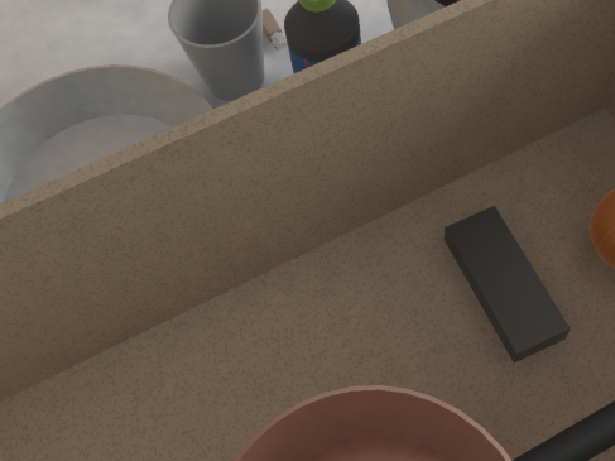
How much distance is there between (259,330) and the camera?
0.676 meters

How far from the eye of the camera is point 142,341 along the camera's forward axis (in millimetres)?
684

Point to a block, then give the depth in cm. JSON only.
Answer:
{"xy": [505, 284], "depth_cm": 64.3}

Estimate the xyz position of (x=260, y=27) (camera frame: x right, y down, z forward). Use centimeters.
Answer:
(-4.1, -17.9, 72.5)

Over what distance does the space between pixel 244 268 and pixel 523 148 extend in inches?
10.55

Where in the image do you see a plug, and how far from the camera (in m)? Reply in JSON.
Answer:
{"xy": [273, 30], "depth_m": 0.804}

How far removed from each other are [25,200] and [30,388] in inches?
9.26

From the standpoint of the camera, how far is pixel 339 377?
25.59 inches

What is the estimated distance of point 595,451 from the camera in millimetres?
488

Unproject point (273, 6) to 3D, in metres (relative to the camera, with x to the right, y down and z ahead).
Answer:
(-0.035, -0.227, 0.837)

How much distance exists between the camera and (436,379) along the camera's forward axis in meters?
0.640

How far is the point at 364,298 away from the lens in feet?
2.222

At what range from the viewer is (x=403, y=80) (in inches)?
21.94

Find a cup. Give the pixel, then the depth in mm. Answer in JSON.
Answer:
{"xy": [217, 23], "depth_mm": 777}

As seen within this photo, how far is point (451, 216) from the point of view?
702 millimetres
